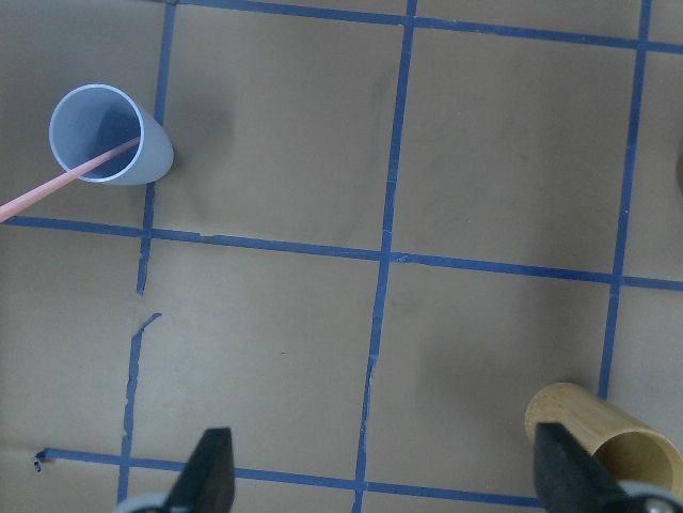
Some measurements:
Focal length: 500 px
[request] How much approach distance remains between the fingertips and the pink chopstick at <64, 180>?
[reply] About 230 mm
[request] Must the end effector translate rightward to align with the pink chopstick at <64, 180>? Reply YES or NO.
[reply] NO
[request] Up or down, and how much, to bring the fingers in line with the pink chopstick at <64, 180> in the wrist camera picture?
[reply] Up by 91 mm
